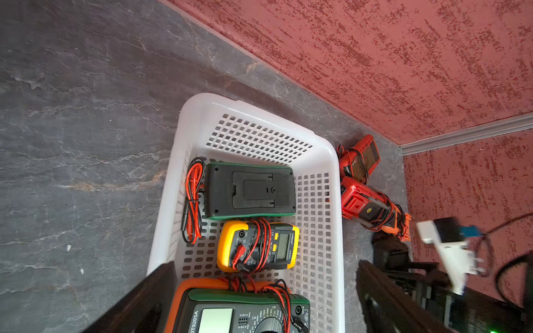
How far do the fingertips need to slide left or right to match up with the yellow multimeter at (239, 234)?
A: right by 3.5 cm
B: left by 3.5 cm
B
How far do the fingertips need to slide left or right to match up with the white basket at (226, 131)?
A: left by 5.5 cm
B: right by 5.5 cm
A
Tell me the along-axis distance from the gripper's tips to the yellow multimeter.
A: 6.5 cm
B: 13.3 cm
B
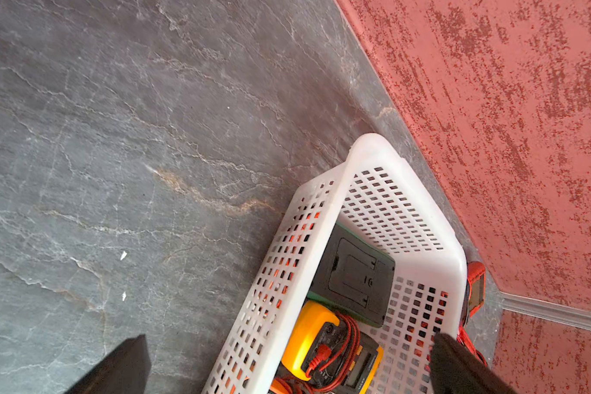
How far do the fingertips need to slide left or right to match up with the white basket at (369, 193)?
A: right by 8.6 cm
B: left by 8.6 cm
A
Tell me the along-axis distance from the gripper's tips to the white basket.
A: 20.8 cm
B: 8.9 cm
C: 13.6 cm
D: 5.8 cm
A
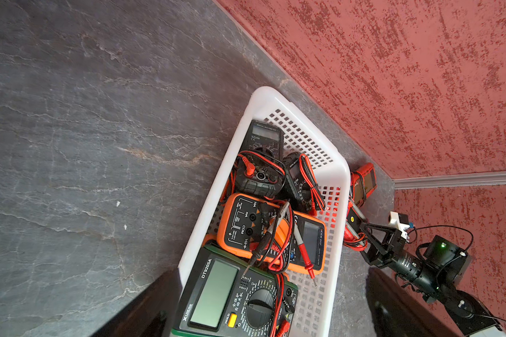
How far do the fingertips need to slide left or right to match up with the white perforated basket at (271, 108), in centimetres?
left by 0.1 cm
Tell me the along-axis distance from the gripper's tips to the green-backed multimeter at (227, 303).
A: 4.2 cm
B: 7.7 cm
B
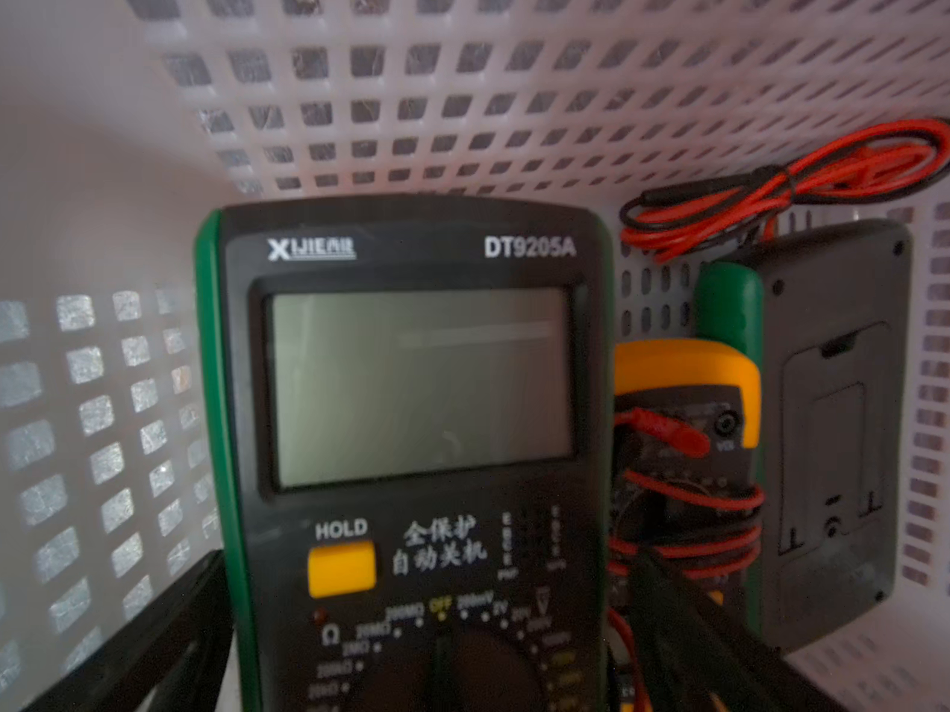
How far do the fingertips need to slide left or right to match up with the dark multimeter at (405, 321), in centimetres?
left by 0.5 cm
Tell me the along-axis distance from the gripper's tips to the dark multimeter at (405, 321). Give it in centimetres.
0.9 cm
